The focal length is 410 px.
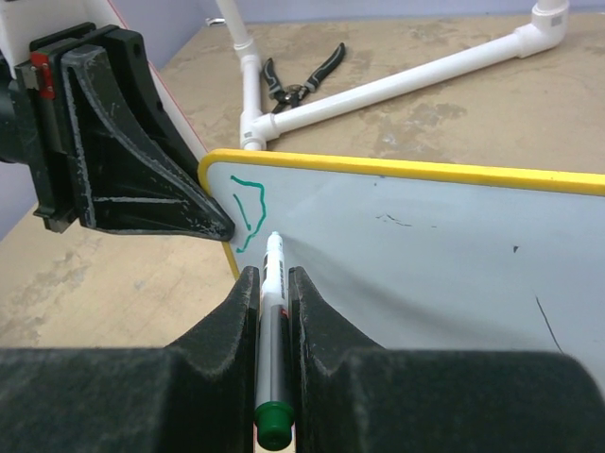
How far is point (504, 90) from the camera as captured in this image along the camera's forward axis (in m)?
0.469

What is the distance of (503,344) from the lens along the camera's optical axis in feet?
0.635

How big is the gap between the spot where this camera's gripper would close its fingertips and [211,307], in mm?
299

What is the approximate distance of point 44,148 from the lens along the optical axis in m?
0.196

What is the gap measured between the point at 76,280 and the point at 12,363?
569 millimetres

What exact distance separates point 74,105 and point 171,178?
0.189 feet

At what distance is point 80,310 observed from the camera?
1.609ft

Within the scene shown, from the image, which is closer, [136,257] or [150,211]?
[150,211]

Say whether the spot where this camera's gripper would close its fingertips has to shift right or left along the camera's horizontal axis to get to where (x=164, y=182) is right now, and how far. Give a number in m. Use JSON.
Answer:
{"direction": "left", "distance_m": 0.066}

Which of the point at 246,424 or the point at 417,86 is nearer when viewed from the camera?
the point at 246,424

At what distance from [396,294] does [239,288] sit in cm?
10.6

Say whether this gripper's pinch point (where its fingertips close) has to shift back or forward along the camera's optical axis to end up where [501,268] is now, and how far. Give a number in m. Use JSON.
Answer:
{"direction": "forward", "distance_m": 0.026}

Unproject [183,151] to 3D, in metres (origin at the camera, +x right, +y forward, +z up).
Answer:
(-0.069, 0.236, 0.044)

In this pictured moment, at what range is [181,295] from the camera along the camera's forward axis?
45.1 centimetres

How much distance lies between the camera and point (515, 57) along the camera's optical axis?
48.8 cm

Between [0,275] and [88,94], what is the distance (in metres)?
0.561

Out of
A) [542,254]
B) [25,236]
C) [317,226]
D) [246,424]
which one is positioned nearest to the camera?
[246,424]

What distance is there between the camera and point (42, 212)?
0.212 m

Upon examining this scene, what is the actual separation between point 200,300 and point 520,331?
327 millimetres

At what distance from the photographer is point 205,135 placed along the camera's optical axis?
0.615m

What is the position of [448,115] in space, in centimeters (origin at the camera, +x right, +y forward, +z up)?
(16.4, 47.5, 12.6)

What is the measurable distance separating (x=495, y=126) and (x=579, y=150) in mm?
81

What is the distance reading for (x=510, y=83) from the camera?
18.62 inches

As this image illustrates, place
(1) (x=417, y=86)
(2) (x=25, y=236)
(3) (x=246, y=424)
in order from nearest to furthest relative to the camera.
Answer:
1. (3) (x=246, y=424)
2. (1) (x=417, y=86)
3. (2) (x=25, y=236)

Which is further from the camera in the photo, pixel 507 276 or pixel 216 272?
pixel 216 272

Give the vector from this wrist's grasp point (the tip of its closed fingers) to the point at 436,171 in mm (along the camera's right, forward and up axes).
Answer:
(62, 15, 50)

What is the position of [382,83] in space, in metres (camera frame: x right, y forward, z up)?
(0.096, 0.506, 0.174)
